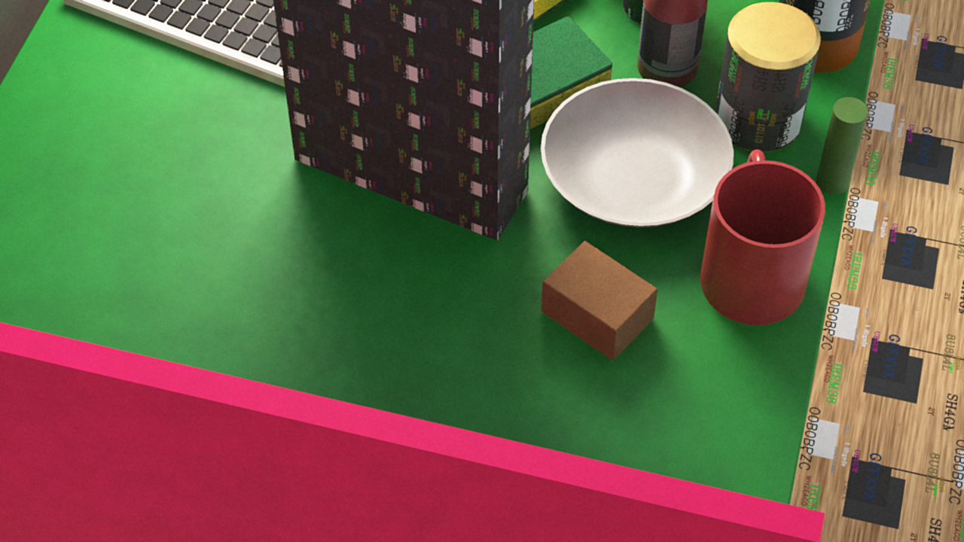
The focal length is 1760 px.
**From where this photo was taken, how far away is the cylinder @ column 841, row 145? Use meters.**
about 1.41 m

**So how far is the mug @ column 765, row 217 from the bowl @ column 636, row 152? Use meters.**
about 0.14 m

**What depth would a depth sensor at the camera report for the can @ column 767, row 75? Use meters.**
about 1.40 m

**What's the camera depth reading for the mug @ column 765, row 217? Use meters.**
about 1.40 m

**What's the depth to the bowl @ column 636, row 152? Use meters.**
about 1.48 m

